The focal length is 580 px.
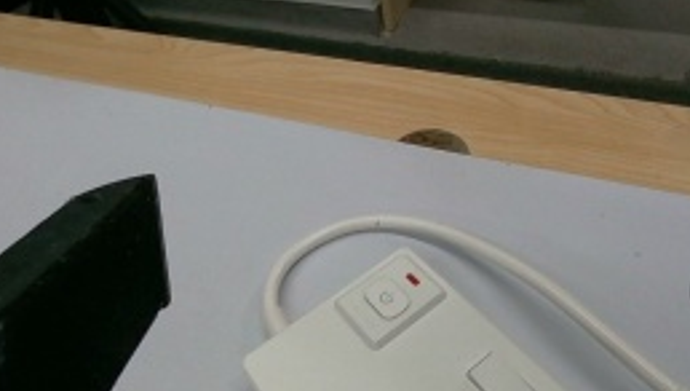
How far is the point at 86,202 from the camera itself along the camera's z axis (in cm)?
8.5

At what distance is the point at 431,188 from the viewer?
1.023ft

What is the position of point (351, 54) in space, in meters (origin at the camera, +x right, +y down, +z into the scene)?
(0.020, -0.378, 1.545)

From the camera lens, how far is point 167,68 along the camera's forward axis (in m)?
0.476

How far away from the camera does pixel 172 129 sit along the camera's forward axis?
0.384 metres

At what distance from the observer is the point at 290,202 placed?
0.323 m

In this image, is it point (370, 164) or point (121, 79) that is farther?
point (121, 79)

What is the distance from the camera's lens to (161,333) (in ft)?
0.909

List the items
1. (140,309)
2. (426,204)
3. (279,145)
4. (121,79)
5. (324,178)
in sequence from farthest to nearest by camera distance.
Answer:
1. (121,79)
2. (279,145)
3. (324,178)
4. (426,204)
5. (140,309)

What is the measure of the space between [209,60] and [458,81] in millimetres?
205

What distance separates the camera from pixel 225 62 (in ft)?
1.542

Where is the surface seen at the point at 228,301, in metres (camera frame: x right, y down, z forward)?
(-0.055, 0.050, 0.284)

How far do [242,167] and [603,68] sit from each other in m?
1.247

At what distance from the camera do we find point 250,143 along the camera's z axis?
362 millimetres

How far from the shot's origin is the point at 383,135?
381 millimetres

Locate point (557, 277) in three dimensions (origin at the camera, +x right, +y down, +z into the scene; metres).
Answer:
(0.097, 0.037, 0.263)

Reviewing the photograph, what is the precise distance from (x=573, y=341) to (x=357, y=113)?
0.217 meters

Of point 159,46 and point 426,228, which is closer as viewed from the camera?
point 426,228

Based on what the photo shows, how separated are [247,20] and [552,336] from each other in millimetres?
1604

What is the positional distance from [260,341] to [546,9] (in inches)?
60.79

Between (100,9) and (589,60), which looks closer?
(589,60)

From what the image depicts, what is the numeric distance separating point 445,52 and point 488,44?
0.380 feet

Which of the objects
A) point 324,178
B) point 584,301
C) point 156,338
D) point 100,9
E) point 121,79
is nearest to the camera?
point 584,301
